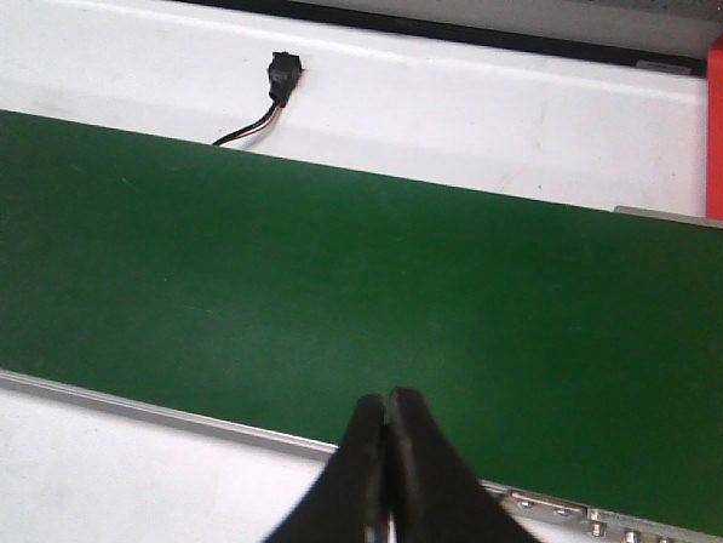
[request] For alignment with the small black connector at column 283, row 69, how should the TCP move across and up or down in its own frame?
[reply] 7.9 centimeters to the left, 5.9 centimeters up.
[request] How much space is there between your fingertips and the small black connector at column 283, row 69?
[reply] 38.0 centimeters.
